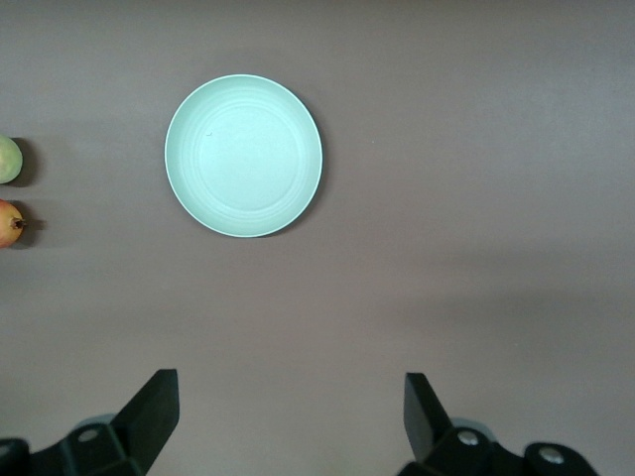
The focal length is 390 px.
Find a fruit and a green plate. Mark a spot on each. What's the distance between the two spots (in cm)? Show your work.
Fruit: pixel (10, 151), depth ≈ 55.5 cm
Green plate: pixel (243, 148), depth ≈ 56.4 cm
Gap in the image plane ≈ 34.0 cm
Depth gap = 56.4 - 55.5 = 0.9 cm
Distance = √(gap in the image plane² + depth gap²) = √(34.0² + 0.9²) = 34.0 cm
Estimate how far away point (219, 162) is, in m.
0.569
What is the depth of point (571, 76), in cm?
52.2
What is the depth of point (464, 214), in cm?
56.3
